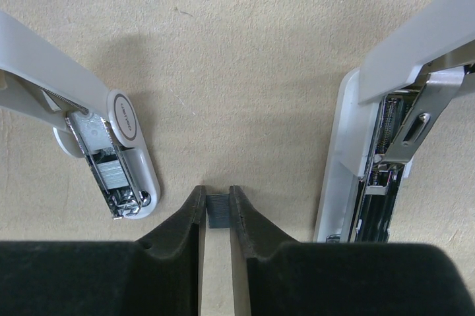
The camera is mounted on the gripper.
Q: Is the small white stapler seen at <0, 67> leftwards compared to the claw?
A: yes
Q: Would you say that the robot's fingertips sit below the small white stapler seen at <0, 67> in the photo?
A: yes
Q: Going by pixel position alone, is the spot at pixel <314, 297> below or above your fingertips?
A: below
